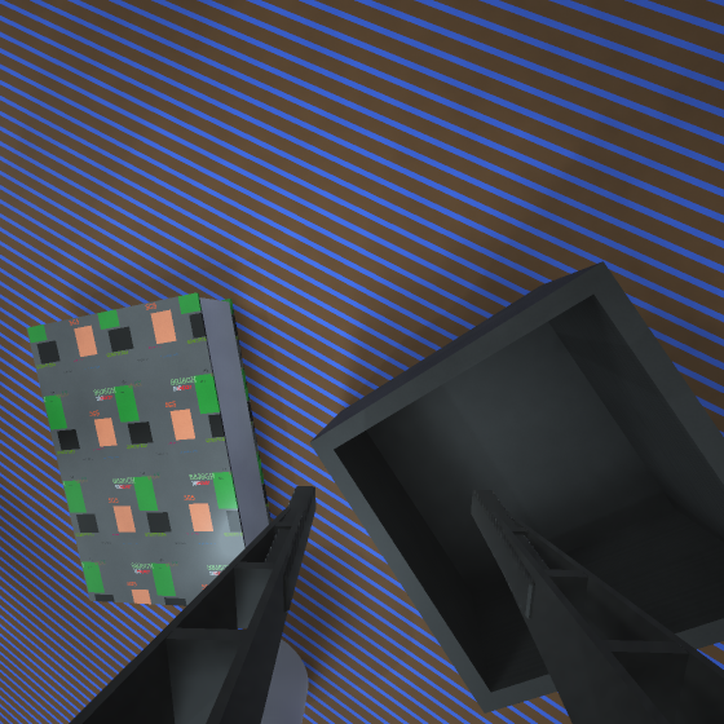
Between the spot at pixel column 526, row 339 and the book seen at column 153, row 445, the distance is 0.216 m.
The camera sees the book seen at column 153, row 445 at a depth of 0.169 m.
Comparing the spot at pixel column 627, row 256 with the spot at pixel column 314, row 566, the object at greater depth is the spot at pixel column 314, row 566.
Along the camera's viewing axis, the bin seen at column 553, row 460 is 0.152 m out.
From the viewpoint of this photo, the spot at pixel column 526, row 339 is 0.148 m away.
Seen from the camera, the spot at pixel column 14, row 184 lies at a depth of 0.205 m.
The 3D distance between the bin seen at column 553, row 460 and the spot at pixel column 310, row 216 comes to 0.188 m.
